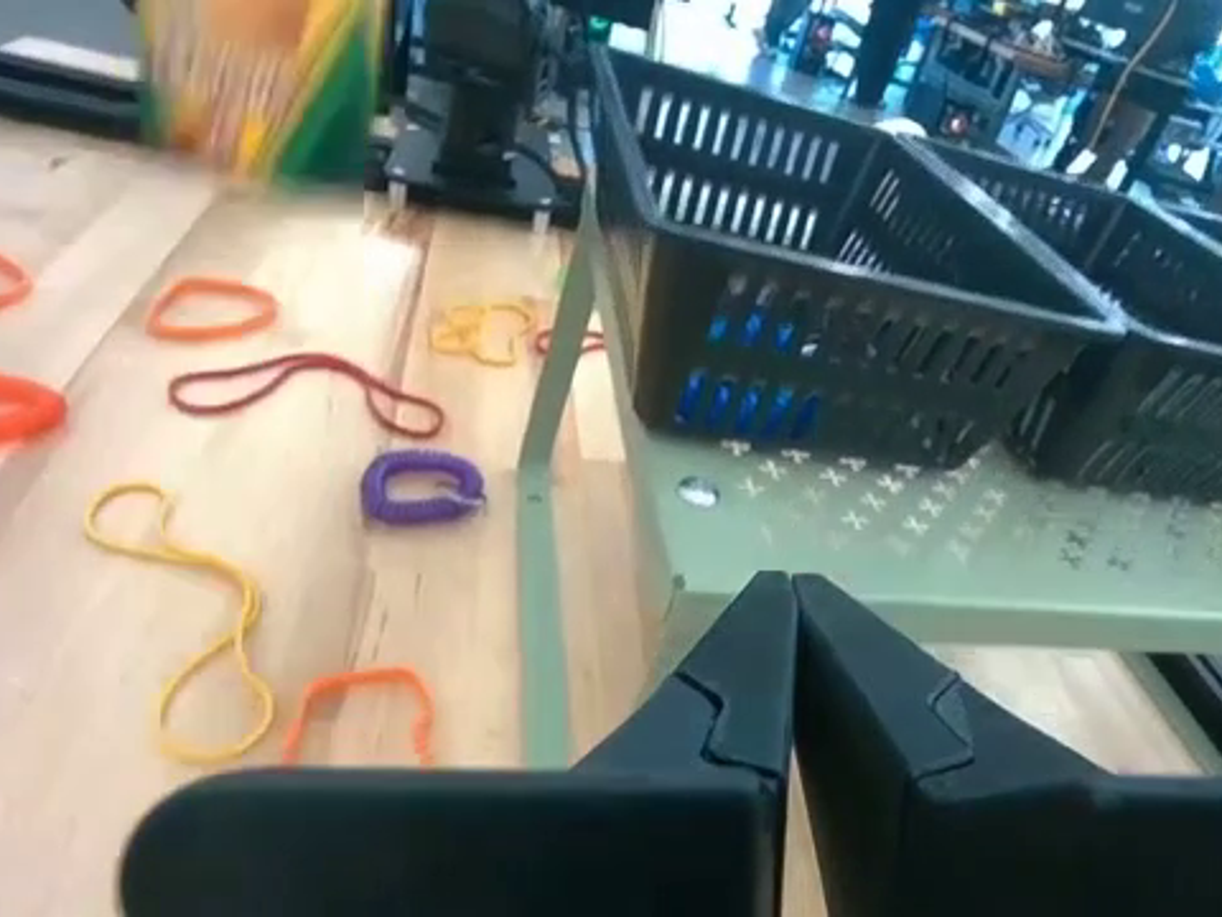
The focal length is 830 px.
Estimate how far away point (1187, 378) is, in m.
0.189
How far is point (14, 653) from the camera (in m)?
0.262
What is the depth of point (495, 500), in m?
0.386
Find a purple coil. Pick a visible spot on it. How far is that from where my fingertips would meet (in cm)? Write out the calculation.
Where the fingertips would meet: pixel (804, 604), depth ≈ 10.9 cm
Purple coil: pixel (444, 508), depth ≈ 36.5 cm
Ahead = object depth - fingertip depth = 36.5 - 10.9 = 25.6 cm
Right of the fingertips ≈ -13.4 cm
Down from the fingertips ≈ 0.1 cm
Total distance = √(ahead² + right² + down²) = √(25.6² + (-13.4)² + 0.1²) = 28.9 cm
